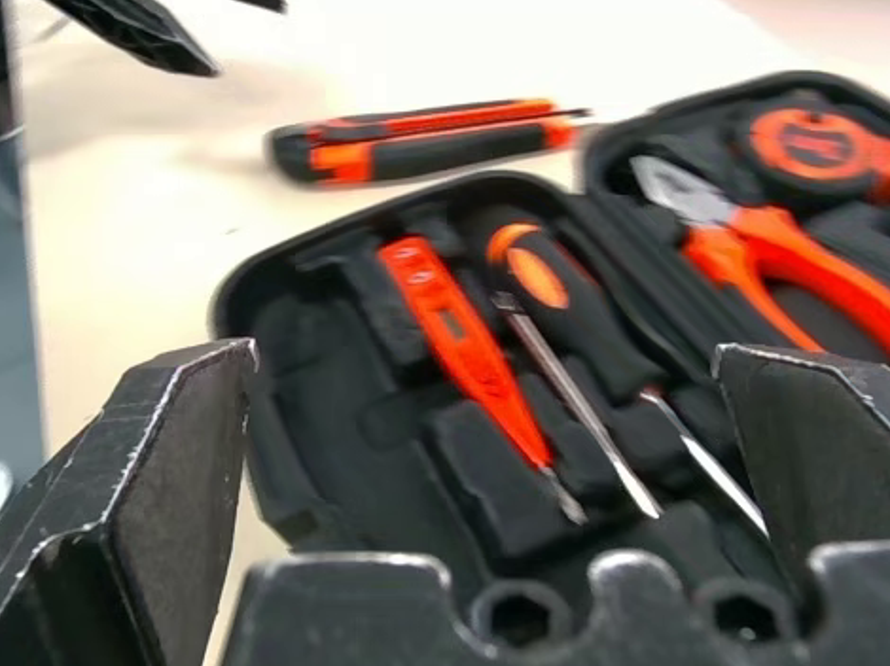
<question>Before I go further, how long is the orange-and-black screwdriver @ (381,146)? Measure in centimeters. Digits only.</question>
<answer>14.3</answer>
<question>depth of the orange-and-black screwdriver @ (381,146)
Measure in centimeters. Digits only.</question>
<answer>33.4</answer>
